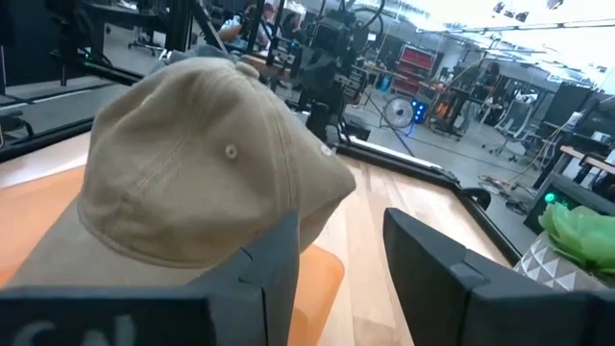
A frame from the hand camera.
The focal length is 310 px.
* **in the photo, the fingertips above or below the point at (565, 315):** Above.
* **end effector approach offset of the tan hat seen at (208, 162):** 83 millimetres.
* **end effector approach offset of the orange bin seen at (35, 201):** 177 millimetres.
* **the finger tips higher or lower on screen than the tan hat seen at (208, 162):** Lower.
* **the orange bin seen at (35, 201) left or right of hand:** Left.
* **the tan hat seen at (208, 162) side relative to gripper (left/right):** Left.
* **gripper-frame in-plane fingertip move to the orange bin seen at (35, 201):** 277 millimetres to the left and 77 millimetres down.
